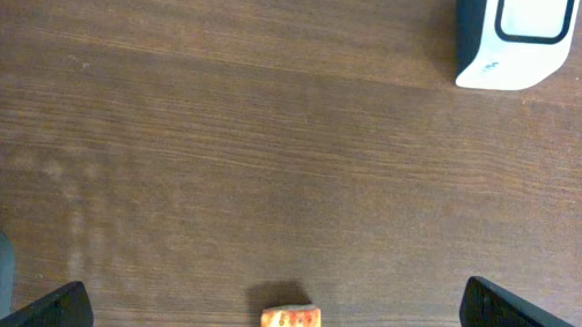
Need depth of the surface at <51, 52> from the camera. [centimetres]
approx. 36.2 cm
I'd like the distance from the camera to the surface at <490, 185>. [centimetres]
approx. 40.1 cm
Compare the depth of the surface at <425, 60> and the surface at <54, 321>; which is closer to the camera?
the surface at <54, 321>
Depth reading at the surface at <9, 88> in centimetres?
approx. 35.1 cm
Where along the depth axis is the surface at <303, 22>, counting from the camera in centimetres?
approx. 40.1 cm
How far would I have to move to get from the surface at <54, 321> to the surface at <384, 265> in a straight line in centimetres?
approx. 33.5 cm
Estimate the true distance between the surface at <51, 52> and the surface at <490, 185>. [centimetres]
approx. 46.8 cm
